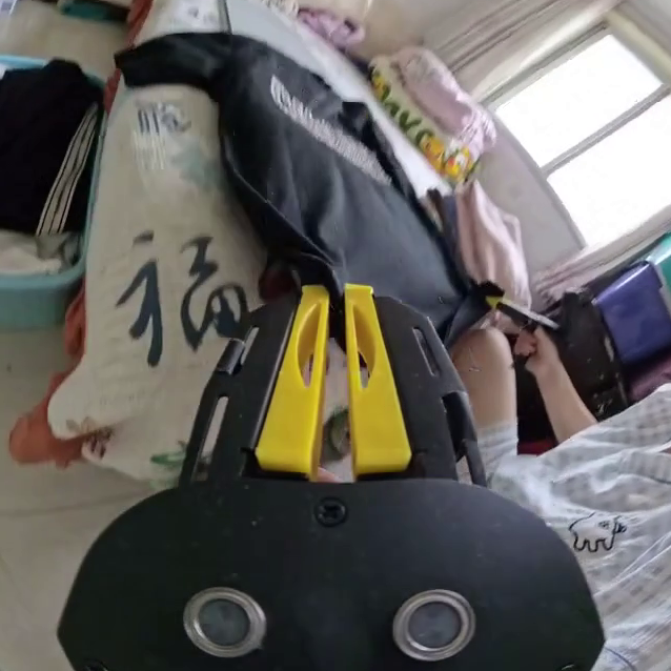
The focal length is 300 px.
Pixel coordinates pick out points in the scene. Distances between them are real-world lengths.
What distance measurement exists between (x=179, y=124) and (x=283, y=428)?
367 mm

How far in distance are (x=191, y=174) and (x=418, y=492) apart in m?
0.315

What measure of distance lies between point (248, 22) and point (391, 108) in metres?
1.167

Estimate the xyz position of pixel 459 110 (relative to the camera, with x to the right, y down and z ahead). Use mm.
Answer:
(714, -1233, 1253)

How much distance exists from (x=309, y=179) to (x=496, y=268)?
2.004 feet

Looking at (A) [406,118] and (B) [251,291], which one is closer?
(B) [251,291]

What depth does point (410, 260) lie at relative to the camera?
50.0 centimetres

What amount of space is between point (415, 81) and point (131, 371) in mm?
2092

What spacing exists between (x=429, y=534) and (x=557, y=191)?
7.706 ft

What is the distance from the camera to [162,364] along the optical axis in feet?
0.654

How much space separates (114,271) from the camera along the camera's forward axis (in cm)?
20.2

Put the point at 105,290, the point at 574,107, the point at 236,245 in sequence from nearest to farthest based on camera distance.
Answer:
1. the point at 105,290
2. the point at 236,245
3. the point at 574,107

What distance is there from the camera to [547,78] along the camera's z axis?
4.682 ft

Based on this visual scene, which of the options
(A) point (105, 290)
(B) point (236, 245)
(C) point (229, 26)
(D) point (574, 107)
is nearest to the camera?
(A) point (105, 290)

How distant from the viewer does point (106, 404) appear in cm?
19.0

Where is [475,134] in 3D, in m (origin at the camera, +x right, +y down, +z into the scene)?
(0.875, -1.190, 1.394)

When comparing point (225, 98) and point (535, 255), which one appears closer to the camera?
point (225, 98)

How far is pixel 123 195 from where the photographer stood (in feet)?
0.709

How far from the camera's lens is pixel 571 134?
147.0 cm

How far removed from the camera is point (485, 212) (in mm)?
736

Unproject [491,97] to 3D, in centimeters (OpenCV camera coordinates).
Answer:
(136.0, -195.2, 174.0)

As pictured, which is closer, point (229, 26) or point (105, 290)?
point (105, 290)

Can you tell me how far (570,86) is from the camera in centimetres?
132.8
